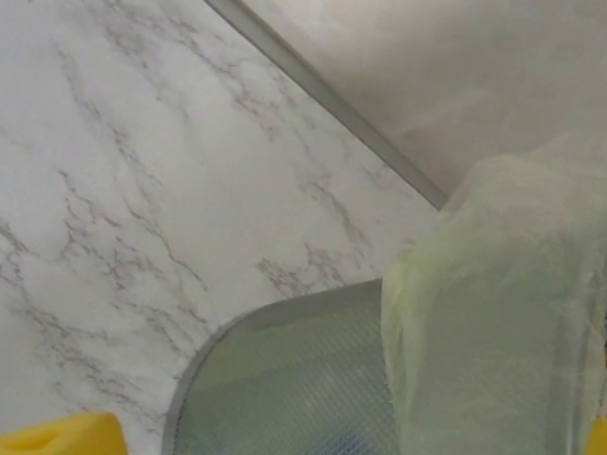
1. how far behind the spot at pixel 42,305, depth-wise, is the spot at pixel 289,42? Report lengths in centimeters. Roughly is fine.
19 cm
2. Check the photo: how much farther is the spot at pixel 283,210 than the spot at pixel 195,412? Report lengths in centimeters. Roughly is fine.
12 cm
3. Which object lies further away from the lens, the spot at pixel 318,88 or the spot at pixel 5,418?
the spot at pixel 318,88
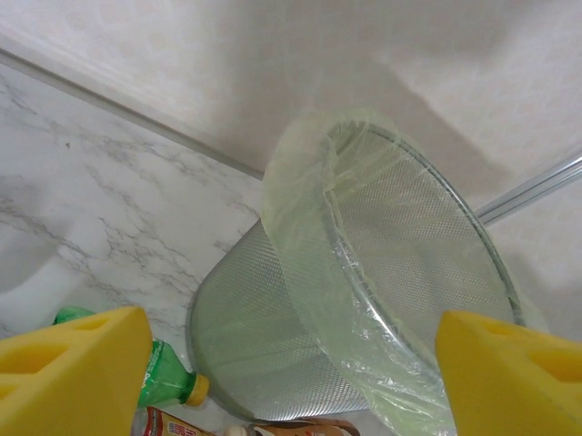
4. Check the photo: how much farther is the spot at pixel 506,29 than the spot at pixel 53,337? Report lengths in centimeters. Roughly is fine.
42 cm
5. Which object lies further away from the lens, the spot at pixel 402,71 or the spot at pixel 39,244?
the spot at pixel 402,71
